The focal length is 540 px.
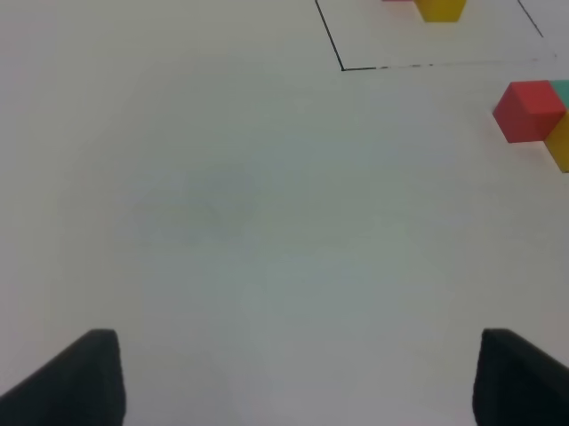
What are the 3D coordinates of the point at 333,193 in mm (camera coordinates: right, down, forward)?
(41, -14, 443)

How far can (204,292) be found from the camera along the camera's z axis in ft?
1.25

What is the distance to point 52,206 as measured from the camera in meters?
0.41

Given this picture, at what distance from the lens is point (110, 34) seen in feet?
1.74

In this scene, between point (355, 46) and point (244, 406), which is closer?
point (244, 406)

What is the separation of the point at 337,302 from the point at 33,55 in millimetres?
360

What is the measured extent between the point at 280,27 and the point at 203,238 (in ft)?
0.87

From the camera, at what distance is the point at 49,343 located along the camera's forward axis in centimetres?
35.1

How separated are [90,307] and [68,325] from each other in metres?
0.02

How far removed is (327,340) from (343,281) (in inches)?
1.86

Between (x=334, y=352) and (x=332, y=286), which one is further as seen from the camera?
(x=332, y=286)

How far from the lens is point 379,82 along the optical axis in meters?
0.52

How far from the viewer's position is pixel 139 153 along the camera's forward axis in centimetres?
44.8

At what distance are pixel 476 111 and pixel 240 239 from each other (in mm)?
264

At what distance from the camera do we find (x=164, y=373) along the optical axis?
34.7 centimetres

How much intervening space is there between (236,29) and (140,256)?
0.27 m

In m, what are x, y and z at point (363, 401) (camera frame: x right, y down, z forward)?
(0.051, 0.122, 0.348)

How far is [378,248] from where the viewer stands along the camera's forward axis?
16.37 inches

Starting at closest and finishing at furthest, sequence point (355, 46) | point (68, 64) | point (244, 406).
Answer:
point (244, 406), point (68, 64), point (355, 46)

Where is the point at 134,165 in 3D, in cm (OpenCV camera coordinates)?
(-12.1, -3.6, 44.1)

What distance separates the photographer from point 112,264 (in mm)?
387

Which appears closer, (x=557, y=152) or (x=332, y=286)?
(x=332, y=286)

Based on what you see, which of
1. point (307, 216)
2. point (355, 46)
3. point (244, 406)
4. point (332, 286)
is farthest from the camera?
point (355, 46)
